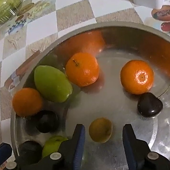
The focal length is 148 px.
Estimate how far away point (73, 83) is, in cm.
17.3
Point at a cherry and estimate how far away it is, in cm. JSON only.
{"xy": [149, 107], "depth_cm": 14.4}
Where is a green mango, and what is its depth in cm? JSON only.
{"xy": [53, 83], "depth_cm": 16.0}
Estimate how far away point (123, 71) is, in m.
0.155
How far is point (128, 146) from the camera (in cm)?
9.6
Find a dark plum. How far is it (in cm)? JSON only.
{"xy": [47, 121], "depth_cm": 16.5}
